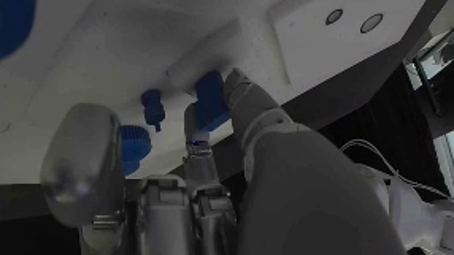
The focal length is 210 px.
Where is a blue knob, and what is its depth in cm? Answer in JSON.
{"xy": [135, 140], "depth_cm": 15.5}
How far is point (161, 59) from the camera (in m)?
0.108
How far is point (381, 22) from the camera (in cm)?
15.1
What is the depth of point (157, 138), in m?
0.197
